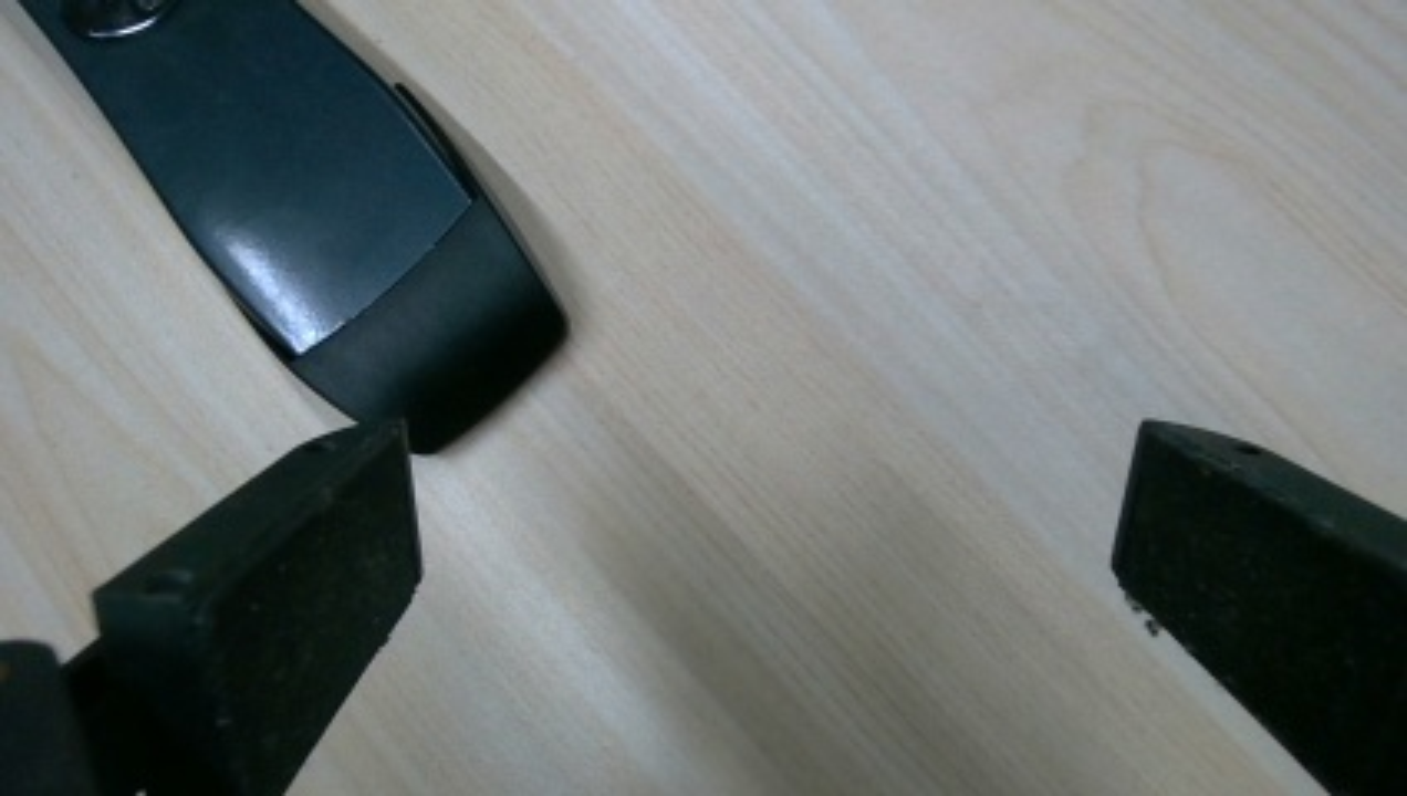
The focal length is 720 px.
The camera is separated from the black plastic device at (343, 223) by 12.8 cm.
